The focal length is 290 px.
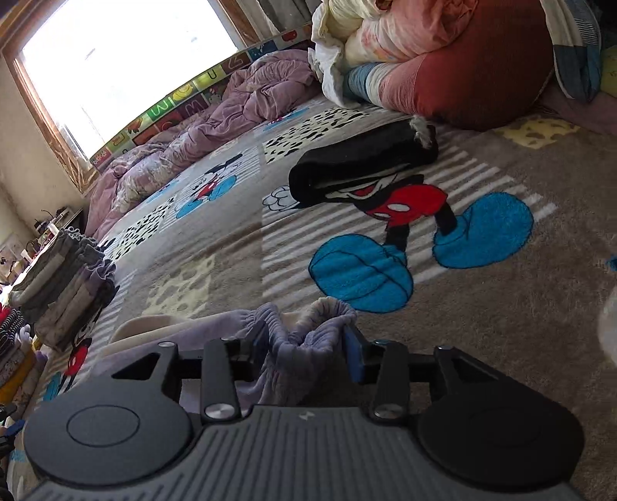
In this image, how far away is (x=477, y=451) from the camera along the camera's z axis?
0.039 meters

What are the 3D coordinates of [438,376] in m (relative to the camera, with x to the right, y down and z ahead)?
(0.039, 0.034, 0.073)

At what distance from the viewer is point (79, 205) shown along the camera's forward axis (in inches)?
61.68

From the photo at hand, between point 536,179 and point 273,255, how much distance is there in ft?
1.042

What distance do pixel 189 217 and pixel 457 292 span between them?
0.560 m

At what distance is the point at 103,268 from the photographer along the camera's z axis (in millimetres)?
524

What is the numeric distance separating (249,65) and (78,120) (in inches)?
48.95

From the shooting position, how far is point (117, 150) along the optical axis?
1.427 metres

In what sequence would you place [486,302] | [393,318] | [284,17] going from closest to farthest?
[486,302]
[393,318]
[284,17]

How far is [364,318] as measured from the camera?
21.2 centimetres

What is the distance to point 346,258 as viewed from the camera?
273 mm

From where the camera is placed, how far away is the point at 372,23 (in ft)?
1.419

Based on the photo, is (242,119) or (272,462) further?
(242,119)

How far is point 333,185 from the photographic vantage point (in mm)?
388

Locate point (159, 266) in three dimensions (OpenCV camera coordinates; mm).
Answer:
(-264, 12, 477)

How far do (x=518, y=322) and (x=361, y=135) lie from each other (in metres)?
0.370

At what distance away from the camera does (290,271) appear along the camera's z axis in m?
0.296

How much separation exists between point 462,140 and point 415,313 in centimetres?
29.7

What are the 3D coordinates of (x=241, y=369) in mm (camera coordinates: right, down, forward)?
(-21, 37, 90)

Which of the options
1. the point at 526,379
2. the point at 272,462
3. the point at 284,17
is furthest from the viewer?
the point at 284,17

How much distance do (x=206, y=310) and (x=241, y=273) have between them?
6.2 cm

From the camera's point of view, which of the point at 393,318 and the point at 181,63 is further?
the point at 181,63

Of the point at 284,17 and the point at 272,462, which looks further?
the point at 284,17
